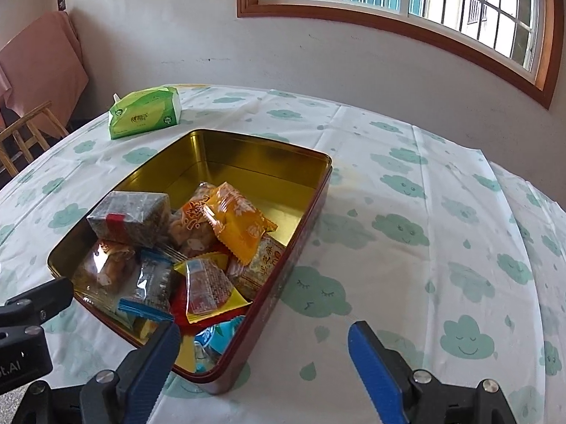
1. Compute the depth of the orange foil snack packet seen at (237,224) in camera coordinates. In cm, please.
About 18 cm.
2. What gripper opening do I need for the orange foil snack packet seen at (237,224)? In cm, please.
About 4 cm.
